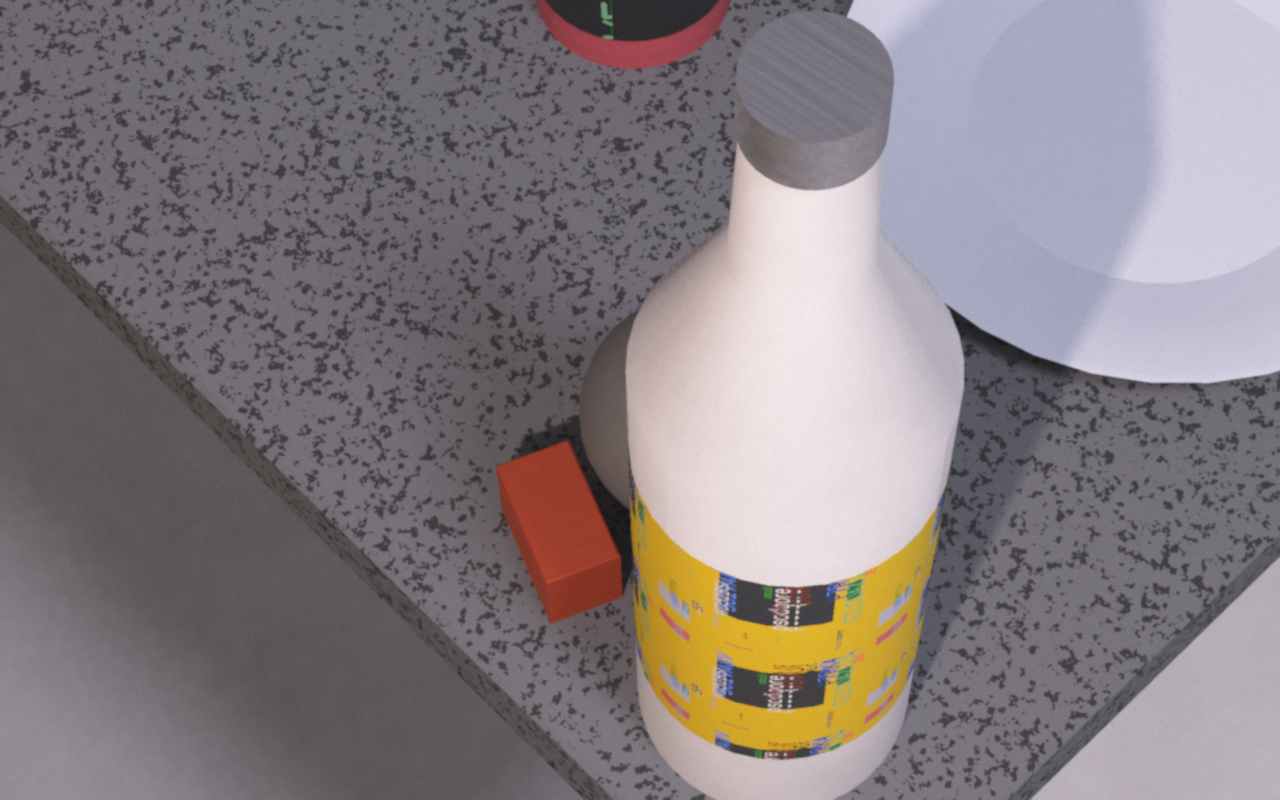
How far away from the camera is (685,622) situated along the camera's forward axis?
71.0cm

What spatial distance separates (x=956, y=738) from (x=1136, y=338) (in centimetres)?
13.3

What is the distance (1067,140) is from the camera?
2.948ft

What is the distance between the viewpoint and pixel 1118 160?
89.5 centimetres

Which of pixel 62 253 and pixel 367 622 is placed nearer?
pixel 62 253

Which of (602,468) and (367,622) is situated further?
(367,622)

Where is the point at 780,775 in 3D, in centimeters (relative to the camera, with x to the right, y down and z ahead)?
(3.7, 10.0, 77.7)

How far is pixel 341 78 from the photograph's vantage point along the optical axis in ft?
3.01

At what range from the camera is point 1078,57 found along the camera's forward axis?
913 mm

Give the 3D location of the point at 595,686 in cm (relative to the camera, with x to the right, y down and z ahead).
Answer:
(-1.2, 8.0, 82.0)

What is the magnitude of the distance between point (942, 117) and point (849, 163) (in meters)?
0.35

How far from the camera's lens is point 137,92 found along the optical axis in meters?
0.92

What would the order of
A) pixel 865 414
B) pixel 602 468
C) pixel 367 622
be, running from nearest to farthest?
pixel 865 414 → pixel 602 468 → pixel 367 622

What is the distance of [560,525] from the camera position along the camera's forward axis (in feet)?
2.67

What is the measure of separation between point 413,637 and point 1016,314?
76.1 cm

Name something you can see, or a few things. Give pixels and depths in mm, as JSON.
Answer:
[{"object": "bottle", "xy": [789, 442], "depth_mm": 625}]

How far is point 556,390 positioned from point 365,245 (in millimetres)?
77

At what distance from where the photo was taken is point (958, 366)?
2.136 ft
